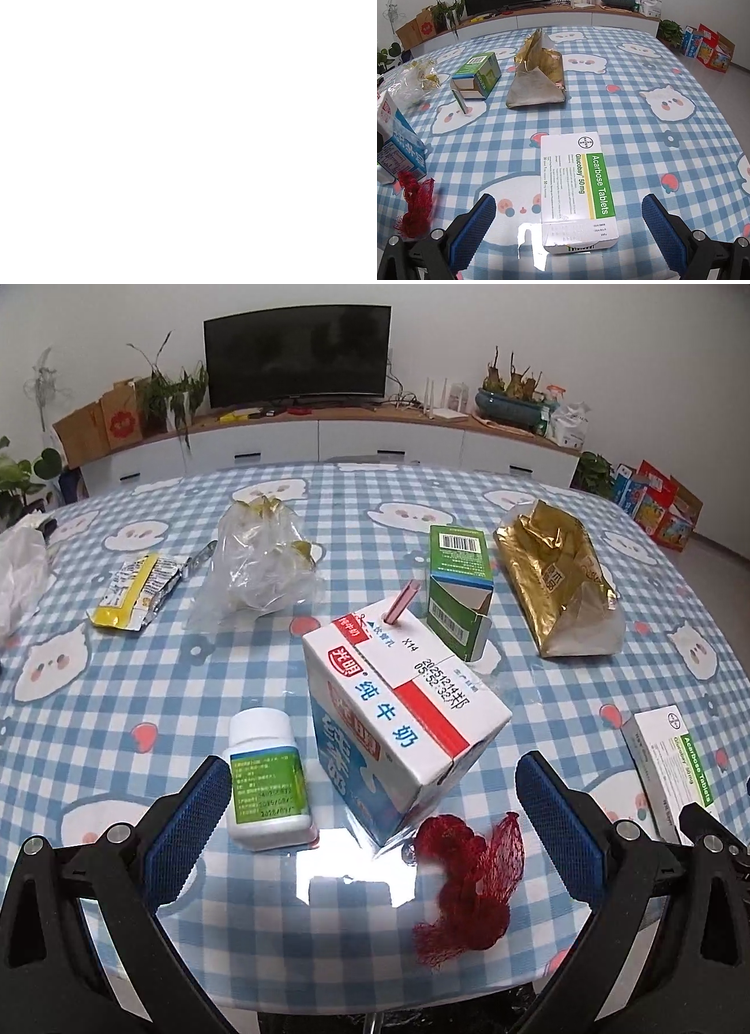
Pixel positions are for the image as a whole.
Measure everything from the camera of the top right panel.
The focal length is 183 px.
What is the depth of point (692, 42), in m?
1.334
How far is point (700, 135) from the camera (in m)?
0.220
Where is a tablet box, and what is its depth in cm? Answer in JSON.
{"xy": [579, 190], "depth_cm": 15.2}
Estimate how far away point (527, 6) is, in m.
1.136
